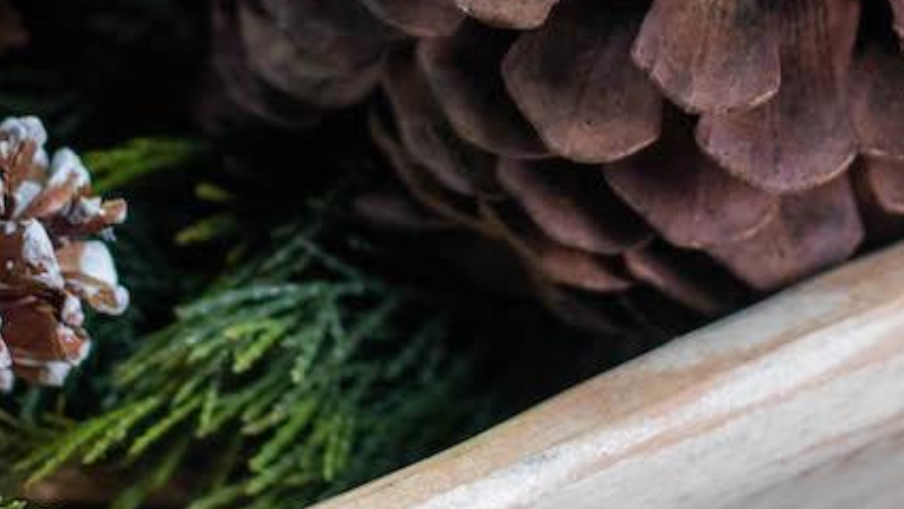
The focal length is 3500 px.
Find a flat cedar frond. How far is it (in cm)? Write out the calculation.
Pixel: (288, 390)
Edges: (22, 471), (528, 314)
Size in pixels = √((528 − 22)² + (471 − 314)²) = 530 px
True size ≈ 5.5 cm
Distance = focal length × true size ÷ size in pixels = 3500 × 5.5 ÷ 530 = 36.3 cm
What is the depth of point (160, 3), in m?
0.398
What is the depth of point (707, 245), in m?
0.341
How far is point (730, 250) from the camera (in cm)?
34.6
